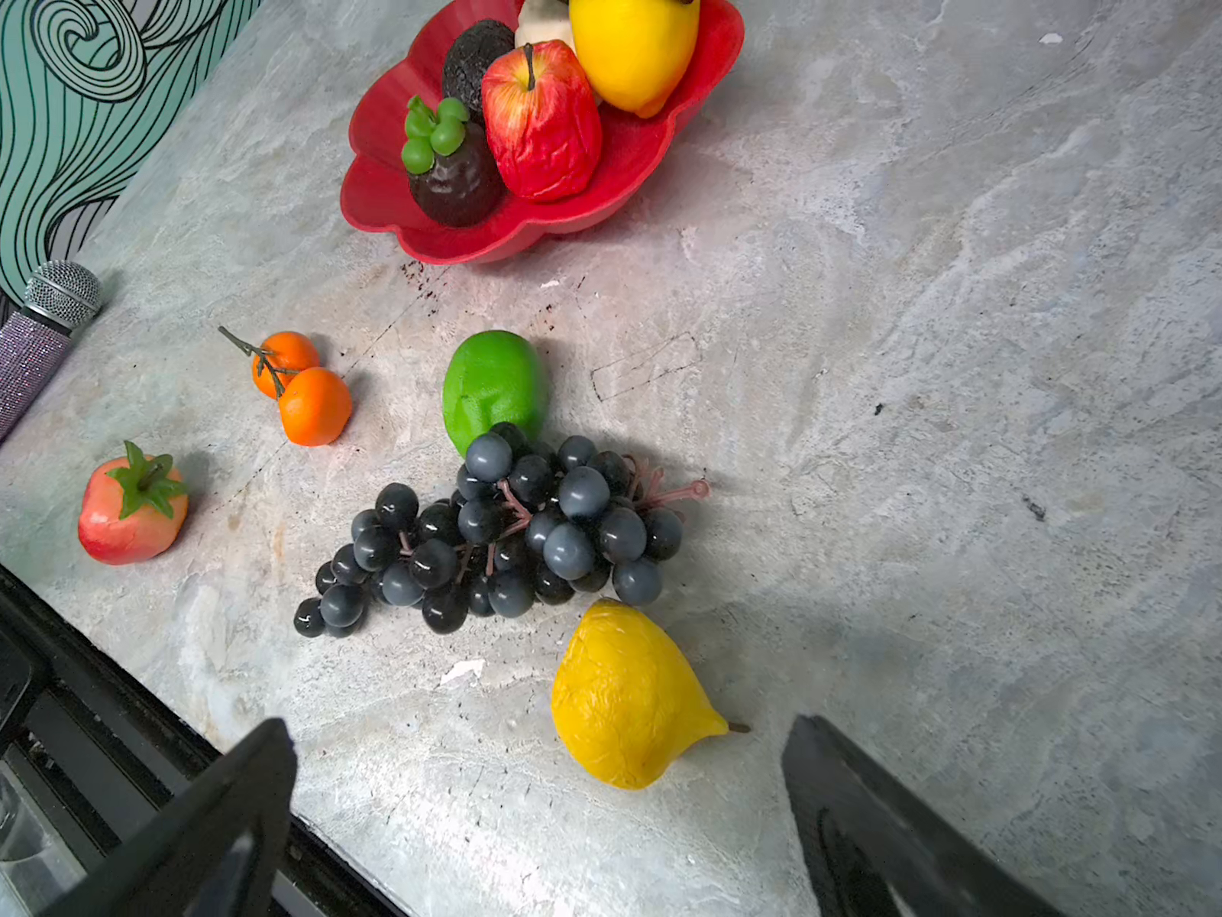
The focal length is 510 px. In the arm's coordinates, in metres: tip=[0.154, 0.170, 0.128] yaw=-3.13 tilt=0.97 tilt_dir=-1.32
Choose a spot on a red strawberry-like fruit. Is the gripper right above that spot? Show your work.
Red strawberry-like fruit: pixel (133, 513)
Going straight down, the gripper lands at: (614, 738)
Offset right in the image ≈ -0.272 m
Offset up in the image ≈ 0.107 m
Image right, in the arm's axes = (cos(yaw), sin(yaw)) = (cos(-3.13), sin(-3.13)) = (-1.000, -0.012)
Image up, in the arm's axes = (-sin(yaw), cos(yaw)) = (0.012, -1.000)
Move = offset right × image right + offset up × image up = -0.272 × (-1.000, -0.012) + 0.107 × (0.012, -1.000) = (0.273, -0.104) m
New position = tip + move = (0.154, 0.170) + (0.273, -0.104) = (0.427, 0.066) m
Distance to move = √(0.273² + (-0.104)²) = 0.292 m
Lined up (within 0.02 m)? 0.292 ≥ 0.02, so no
